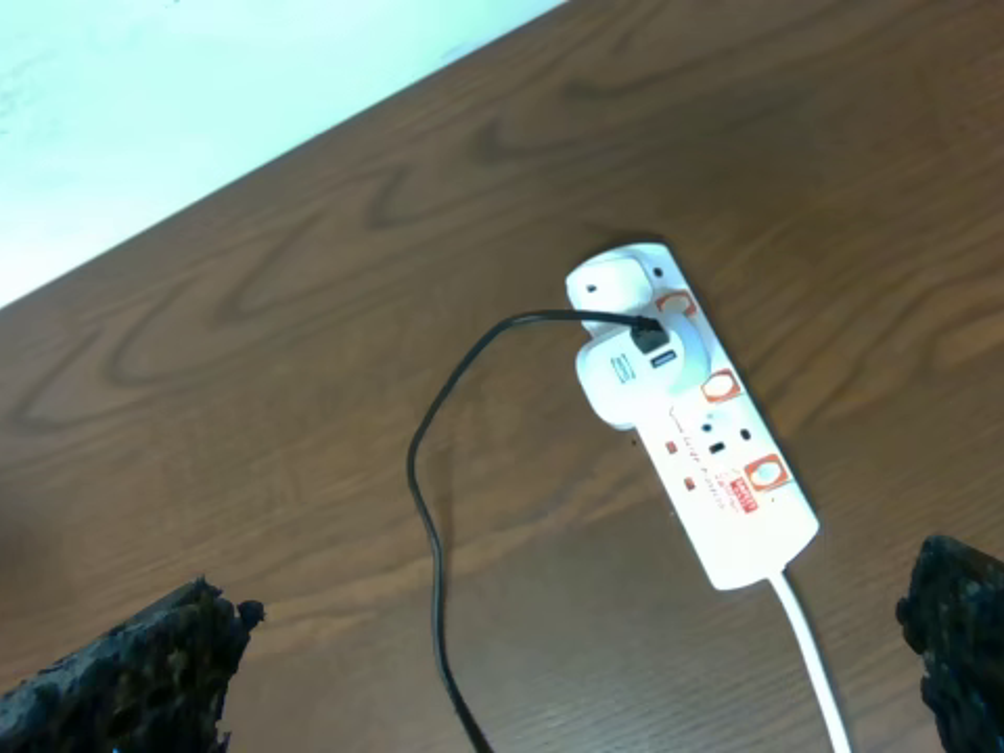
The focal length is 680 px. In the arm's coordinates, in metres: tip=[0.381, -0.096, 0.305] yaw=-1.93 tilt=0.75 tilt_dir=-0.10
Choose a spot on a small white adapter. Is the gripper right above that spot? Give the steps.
Small white adapter: pixel (662, 383)
Going straight down, the gripper lands at: (670, 592)
Error right in the picture ~ 0.004 m
Error up in the picture ~ 0.107 m
Picture right, in the arm's axes = (cos(yaw), sin(yaw)) = (cos(-1.93), sin(-1.93)) = (-0.352, -0.936)
Picture up, in the arm's axes = (-sin(yaw), cos(yaw)) = (0.936, -0.352)
Move = error right * picture right + error up * picture up = 0.004 * (-0.352, -0.936) + 0.107 * (0.936, -0.352) = (0.099, -0.041) m
Target = tip + move = (0.381, -0.096) + (0.099, -0.041) = (0.480, -0.137) m
Distance to move = sqrt(0.099**2 + (-0.041)**2) = 0.107 m
Lined up (within 0.02 m)? 0.107 >= 0.02, so no
